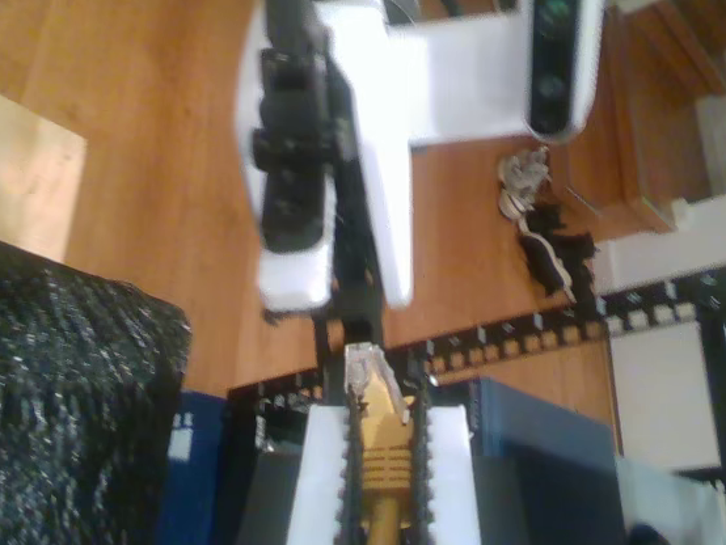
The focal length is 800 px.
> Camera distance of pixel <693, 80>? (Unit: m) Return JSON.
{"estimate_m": 4.94}
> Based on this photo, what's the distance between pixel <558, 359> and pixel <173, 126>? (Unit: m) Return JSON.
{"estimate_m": 2.00}
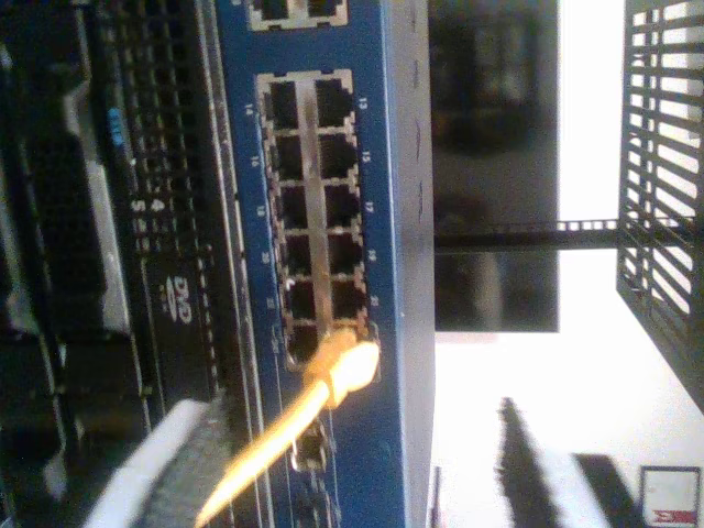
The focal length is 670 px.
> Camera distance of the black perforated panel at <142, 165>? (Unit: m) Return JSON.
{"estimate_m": 0.18}
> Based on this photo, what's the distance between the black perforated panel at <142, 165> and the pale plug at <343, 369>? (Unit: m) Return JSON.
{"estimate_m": 0.08}
